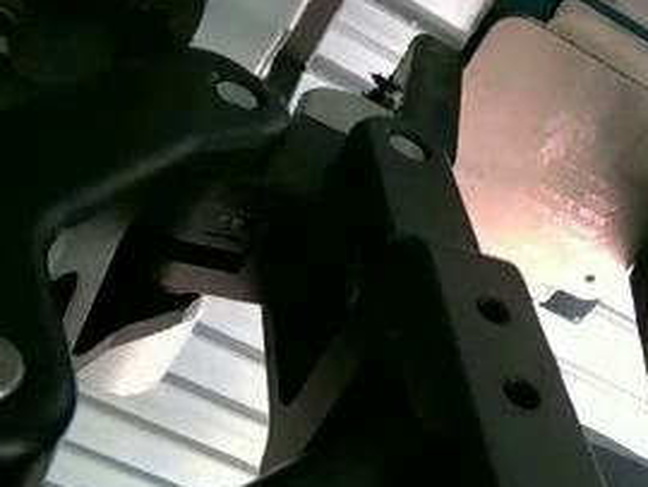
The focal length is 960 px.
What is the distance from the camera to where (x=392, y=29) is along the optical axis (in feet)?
1.225

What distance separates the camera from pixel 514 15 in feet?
0.431

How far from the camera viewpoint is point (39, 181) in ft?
0.284

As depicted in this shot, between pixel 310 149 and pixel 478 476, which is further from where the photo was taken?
pixel 310 149

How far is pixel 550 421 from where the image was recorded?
7.5cm

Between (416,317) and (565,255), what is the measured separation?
7.5cm

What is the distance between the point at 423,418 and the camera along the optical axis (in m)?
0.078

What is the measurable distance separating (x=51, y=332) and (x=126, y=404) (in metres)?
0.466

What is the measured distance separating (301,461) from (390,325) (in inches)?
0.69

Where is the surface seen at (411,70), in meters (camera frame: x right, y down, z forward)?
(0.012, -0.024, 0.133)

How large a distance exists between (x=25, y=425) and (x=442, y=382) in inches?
1.22

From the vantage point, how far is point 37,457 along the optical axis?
0.219 ft

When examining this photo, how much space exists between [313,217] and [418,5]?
0.275 m

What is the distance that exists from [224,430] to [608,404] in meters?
0.204

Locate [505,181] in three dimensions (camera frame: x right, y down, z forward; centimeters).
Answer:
(2.8, -1.0, 14.6)

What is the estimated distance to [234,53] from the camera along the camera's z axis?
0.203 meters

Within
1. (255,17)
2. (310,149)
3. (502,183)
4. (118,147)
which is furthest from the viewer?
(255,17)

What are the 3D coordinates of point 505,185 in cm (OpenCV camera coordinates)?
(2.8, -0.9, 14.7)

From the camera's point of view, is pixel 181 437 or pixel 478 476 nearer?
pixel 478 476

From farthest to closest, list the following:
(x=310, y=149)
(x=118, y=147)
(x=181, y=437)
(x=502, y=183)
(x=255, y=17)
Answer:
(x=181, y=437)
(x=255, y=17)
(x=502, y=183)
(x=310, y=149)
(x=118, y=147)

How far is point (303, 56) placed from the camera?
1.205 ft

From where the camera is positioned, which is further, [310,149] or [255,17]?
[255,17]

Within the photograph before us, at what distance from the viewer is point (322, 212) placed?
10.7 centimetres
